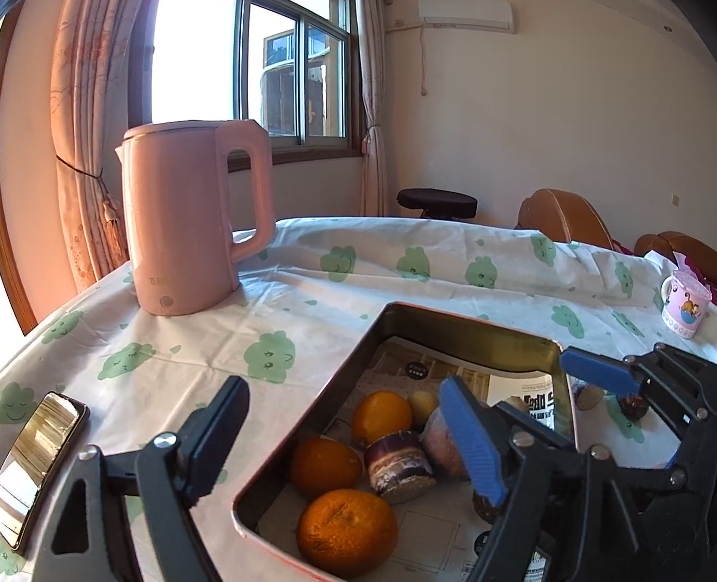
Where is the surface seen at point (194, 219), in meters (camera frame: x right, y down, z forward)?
(-0.173, -0.078, 0.272)

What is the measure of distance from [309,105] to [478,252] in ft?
5.966

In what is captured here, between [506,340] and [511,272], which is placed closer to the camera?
[506,340]

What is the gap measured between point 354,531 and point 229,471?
9.3cm

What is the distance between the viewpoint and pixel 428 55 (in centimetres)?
186.2

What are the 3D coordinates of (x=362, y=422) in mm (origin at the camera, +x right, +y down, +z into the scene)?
(3, 74, 154)

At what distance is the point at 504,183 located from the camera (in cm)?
210.6

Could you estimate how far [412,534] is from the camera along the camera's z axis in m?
0.114

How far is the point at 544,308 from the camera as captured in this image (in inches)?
12.67

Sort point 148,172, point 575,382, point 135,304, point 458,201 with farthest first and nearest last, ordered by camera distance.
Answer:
point 458,201 > point 135,304 > point 148,172 > point 575,382

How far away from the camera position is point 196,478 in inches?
2.34

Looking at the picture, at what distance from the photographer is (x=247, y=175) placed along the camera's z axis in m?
1.221

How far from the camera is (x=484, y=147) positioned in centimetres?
205.2

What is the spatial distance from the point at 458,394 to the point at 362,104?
7.880 ft

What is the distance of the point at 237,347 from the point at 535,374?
259 millimetres

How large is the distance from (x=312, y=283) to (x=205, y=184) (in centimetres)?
16.8

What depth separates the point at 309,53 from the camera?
4.912ft

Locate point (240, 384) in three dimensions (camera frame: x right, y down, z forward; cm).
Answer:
(-4.4, 3.5, 10.1)

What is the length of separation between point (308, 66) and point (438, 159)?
1.297 m

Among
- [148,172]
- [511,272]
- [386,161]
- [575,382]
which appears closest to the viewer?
[575,382]

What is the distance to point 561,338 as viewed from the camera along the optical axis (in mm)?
268

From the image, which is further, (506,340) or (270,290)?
(270,290)

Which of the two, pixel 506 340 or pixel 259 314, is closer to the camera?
pixel 506 340
